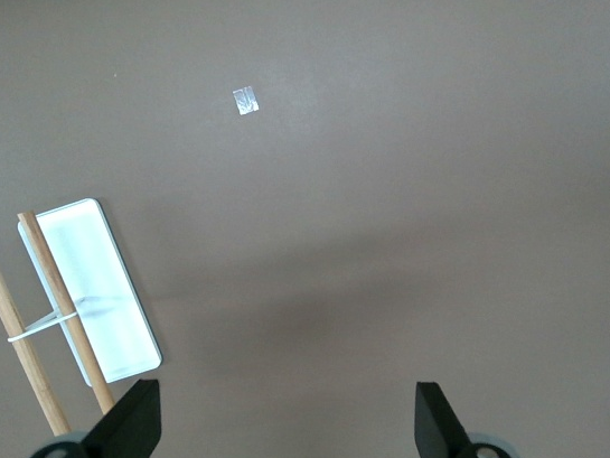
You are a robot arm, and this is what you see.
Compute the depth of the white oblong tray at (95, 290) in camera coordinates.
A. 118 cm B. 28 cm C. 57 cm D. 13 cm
C.
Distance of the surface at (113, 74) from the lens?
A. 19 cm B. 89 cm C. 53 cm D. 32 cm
C.
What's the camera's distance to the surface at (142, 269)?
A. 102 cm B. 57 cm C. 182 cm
B.
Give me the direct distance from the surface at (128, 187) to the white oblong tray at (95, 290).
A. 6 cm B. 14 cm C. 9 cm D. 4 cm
B.
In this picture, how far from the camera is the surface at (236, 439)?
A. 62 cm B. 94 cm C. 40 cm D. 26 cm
A.
